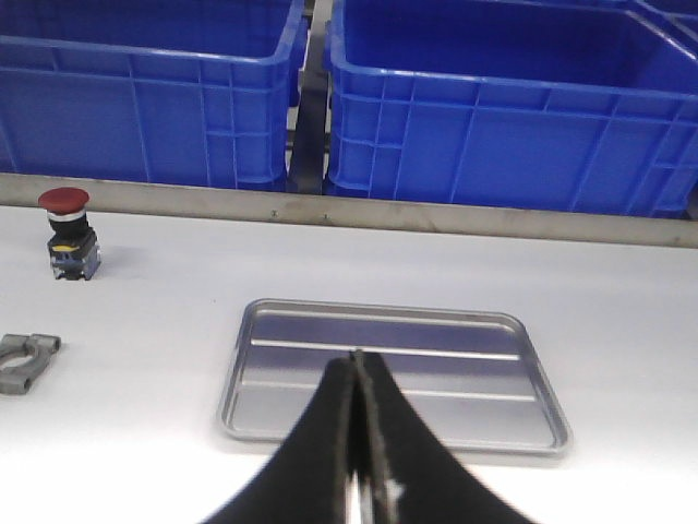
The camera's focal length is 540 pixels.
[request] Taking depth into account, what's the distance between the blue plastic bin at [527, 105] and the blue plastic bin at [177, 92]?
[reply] 13.4 inches
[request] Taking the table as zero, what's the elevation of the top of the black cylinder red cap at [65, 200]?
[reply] 3.0 inches
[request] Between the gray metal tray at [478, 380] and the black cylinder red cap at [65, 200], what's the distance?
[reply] 14.3 inches
